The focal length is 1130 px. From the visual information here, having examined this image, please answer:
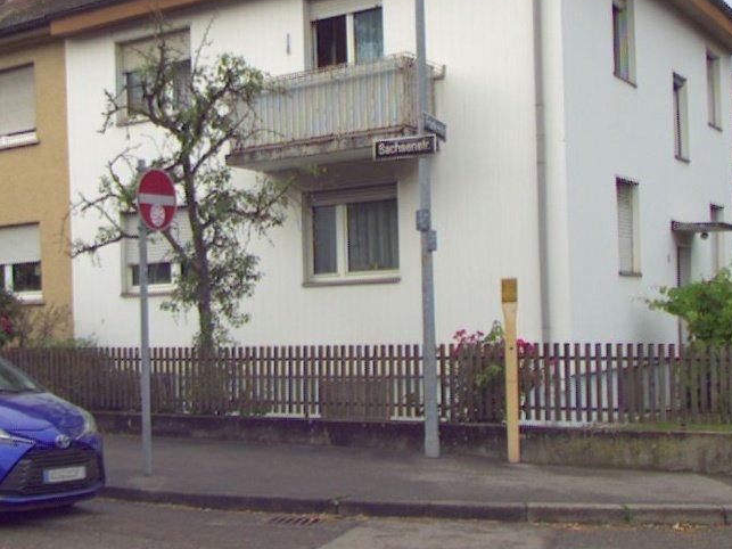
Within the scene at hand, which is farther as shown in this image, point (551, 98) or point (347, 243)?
point (347, 243)

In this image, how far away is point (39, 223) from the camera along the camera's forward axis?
66.8 ft

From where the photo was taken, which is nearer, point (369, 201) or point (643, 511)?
point (643, 511)

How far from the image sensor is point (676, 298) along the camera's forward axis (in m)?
17.8

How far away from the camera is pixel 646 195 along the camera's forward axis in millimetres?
18440

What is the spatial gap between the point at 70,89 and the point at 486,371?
1112 centimetres

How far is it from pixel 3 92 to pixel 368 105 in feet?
28.1

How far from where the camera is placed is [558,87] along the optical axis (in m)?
15.6

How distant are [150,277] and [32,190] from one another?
295 cm

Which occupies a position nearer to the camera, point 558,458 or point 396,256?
point 558,458

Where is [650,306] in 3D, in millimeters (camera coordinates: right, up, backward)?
(4377, -506, -18514)

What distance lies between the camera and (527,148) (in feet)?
51.9

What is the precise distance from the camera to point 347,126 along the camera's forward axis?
15965mm

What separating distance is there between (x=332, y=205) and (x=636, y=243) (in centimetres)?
477

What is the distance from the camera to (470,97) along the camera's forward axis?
53.1 ft

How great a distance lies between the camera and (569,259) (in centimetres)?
1552

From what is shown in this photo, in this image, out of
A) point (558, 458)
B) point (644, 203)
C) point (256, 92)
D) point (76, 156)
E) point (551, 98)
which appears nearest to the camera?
point (558, 458)

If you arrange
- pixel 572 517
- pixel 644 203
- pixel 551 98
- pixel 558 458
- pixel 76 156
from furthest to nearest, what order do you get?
1. pixel 76 156
2. pixel 644 203
3. pixel 551 98
4. pixel 558 458
5. pixel 572 517

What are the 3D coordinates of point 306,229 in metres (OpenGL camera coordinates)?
(-0.94, 0.67, -17.52)

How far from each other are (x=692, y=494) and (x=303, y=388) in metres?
4.62

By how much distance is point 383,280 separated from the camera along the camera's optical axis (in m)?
16.8

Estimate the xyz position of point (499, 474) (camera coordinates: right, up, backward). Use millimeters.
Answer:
(1200, -1773, -10616)

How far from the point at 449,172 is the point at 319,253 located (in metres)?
2.69
